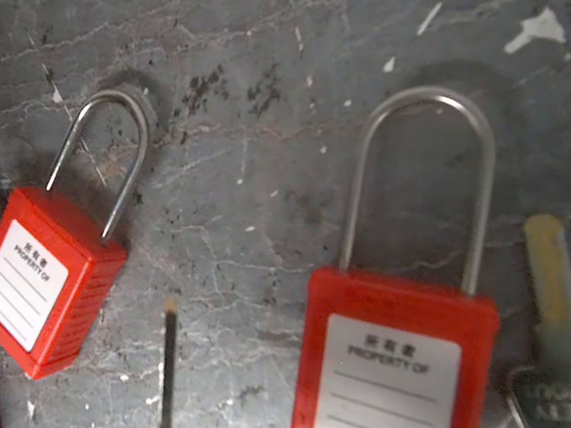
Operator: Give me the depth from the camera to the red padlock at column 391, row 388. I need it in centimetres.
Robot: ~12.8 cm.
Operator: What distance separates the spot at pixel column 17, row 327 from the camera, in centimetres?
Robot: ~15.7 cm.
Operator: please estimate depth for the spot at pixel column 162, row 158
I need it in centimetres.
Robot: ~16.5 cm.
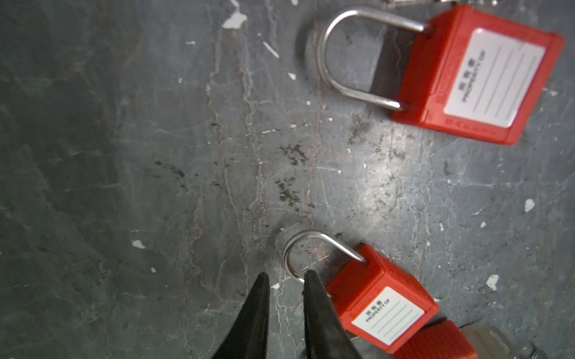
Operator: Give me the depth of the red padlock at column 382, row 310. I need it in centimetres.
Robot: ~10.6 cm.
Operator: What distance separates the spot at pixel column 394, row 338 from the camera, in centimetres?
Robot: ~11.3 cm.
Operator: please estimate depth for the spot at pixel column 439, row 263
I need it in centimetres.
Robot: ~12.4 cm.
